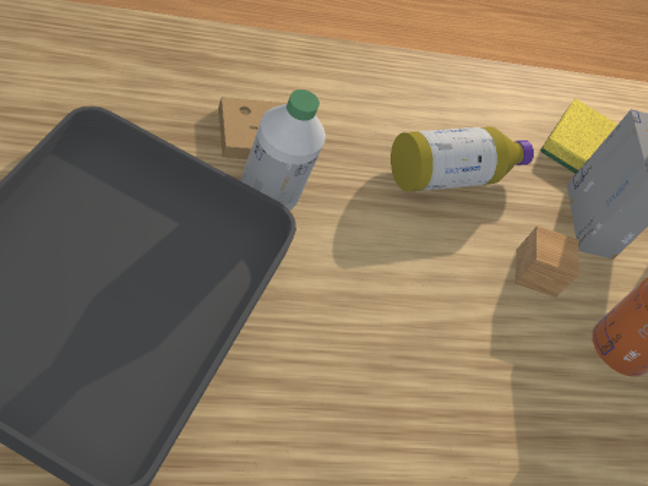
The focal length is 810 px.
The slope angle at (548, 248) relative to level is 0 degrees.
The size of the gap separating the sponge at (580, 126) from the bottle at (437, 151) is 2.3 in.
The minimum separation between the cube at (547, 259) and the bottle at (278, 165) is 10.1 in.
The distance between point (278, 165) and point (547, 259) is 12.1 in.
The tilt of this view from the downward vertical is 39 degrees.
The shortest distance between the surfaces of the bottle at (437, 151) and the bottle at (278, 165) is 4.8 in.
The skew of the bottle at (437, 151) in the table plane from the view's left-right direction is 19 degrees.
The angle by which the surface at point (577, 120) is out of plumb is 90 degrees.
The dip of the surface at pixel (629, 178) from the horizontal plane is 90 degrees.
